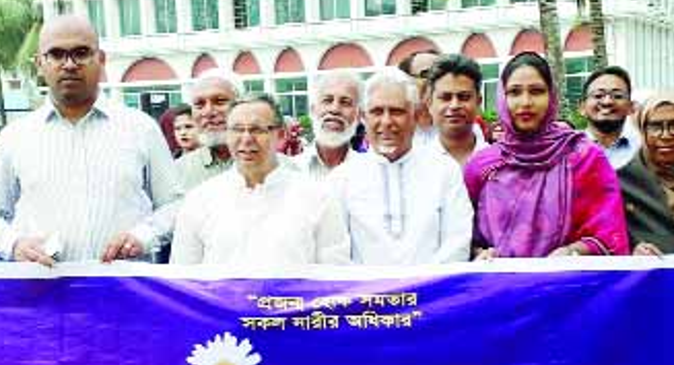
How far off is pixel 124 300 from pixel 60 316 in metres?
0.21

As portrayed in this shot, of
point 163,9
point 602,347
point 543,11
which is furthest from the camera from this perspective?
point 163,9

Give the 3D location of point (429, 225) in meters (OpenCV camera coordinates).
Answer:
(0.28, 0.13, 3.45)

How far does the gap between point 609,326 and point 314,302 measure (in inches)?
33.6

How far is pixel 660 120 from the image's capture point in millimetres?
3670

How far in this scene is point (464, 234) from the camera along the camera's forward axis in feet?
11.2

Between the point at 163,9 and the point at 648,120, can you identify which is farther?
the point at 163,9

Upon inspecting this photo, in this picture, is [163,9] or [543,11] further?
[163,9]

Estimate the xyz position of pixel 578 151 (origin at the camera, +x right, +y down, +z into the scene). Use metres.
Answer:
(0.72, -0.09, 3.39)

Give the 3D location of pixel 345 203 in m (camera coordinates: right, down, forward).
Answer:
(0.03, 0.07, 3.57)

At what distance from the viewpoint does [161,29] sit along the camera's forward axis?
38.3 meters

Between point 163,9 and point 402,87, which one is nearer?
point 402,87

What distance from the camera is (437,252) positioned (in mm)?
3427

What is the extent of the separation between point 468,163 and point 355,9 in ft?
105

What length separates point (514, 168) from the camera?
11.3 feet

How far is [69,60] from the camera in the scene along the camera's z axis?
360 centimetres

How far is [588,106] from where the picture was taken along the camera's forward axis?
4080 mm

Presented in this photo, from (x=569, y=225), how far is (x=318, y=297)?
2.57 ft

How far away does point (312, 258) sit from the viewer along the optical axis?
344cm

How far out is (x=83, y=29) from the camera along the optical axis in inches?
143

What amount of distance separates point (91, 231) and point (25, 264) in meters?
0.28

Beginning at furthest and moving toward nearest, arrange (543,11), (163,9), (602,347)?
(163,9), (543,11), (602,347)

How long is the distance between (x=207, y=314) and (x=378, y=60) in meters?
32.2
